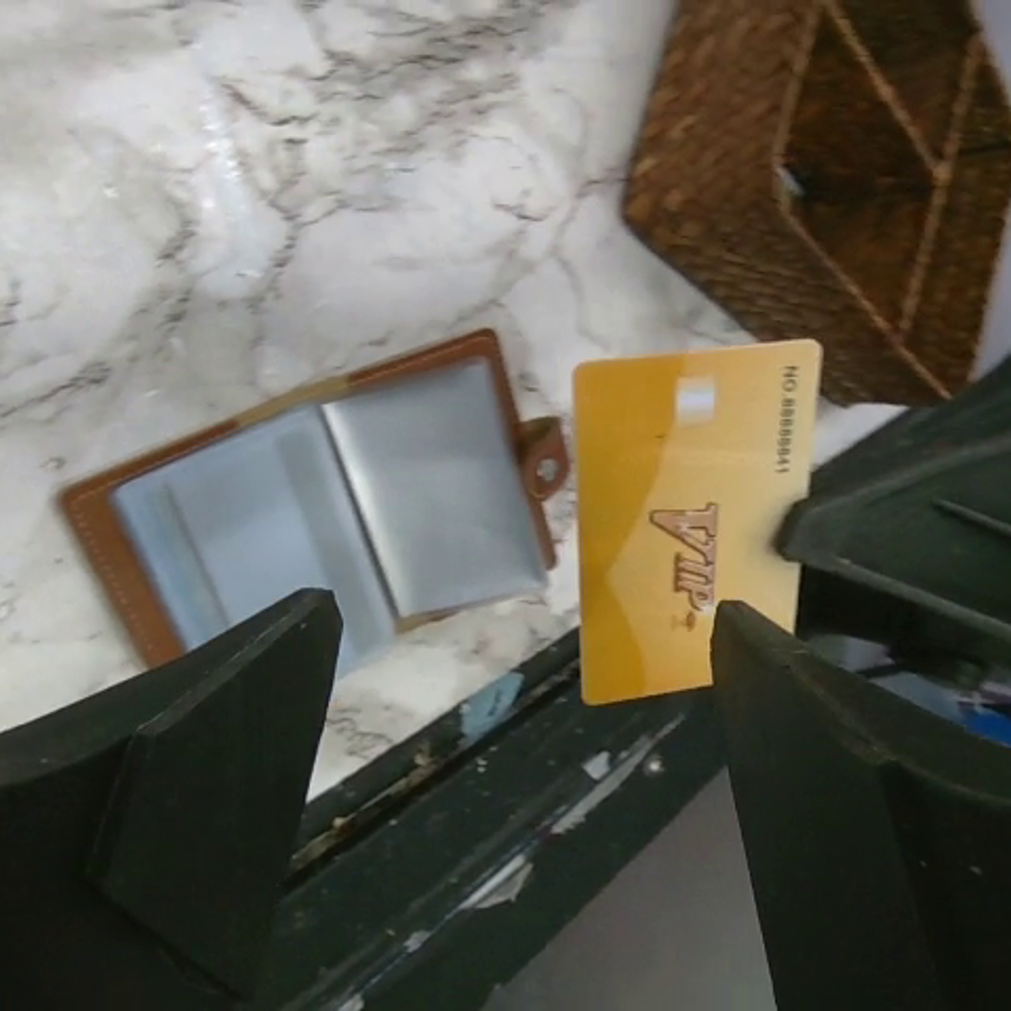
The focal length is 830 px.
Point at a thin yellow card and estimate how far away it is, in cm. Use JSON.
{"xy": [694, 443], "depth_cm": 17.8}
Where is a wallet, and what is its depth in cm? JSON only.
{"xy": [388, 485], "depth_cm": 30.0}
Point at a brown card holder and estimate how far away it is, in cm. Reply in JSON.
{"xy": [538, 441], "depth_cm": 30.3}
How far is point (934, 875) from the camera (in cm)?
5.9
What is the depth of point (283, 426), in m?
0.270
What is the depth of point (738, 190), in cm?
33.9
